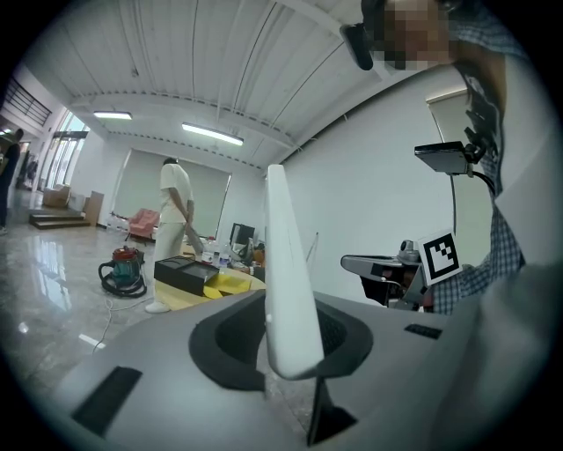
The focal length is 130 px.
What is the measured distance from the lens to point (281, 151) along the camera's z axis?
117.69 inches

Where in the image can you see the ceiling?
(177,70)

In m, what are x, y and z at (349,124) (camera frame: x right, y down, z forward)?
(0.939, -1.347, 1.416)

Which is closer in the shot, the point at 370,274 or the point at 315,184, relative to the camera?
the point at 370,274

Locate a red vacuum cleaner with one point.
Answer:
(122, 269)

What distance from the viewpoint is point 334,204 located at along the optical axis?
1480mm

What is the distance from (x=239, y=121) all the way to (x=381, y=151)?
2237mm

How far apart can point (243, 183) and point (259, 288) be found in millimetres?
3869

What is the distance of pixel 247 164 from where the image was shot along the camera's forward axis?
4.028 m

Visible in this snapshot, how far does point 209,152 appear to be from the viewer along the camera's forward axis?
3.502 meters

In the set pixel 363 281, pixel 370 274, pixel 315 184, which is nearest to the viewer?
pixel 370 274

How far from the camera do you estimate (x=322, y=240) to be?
154.8 centimetres

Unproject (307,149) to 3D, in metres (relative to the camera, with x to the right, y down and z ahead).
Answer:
(0.522, -1.424, 2.281)

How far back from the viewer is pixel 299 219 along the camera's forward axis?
2.072 m

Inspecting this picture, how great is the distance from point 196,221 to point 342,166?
392.5cm

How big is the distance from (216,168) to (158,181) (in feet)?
5.906

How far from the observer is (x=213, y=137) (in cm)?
272.0

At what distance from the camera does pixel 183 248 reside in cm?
188.9

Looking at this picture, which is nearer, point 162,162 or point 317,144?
point 317,144
